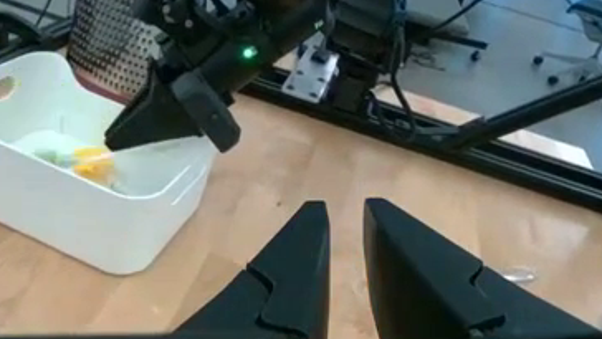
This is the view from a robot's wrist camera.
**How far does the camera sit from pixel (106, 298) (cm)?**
37.9 cm

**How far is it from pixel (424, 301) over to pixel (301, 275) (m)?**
0.016 m

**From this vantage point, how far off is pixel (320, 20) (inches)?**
16.0 in

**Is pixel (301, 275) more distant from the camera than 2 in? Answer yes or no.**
yes

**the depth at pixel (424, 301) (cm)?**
7.2 cm

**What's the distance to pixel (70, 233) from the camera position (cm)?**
38.2 cm

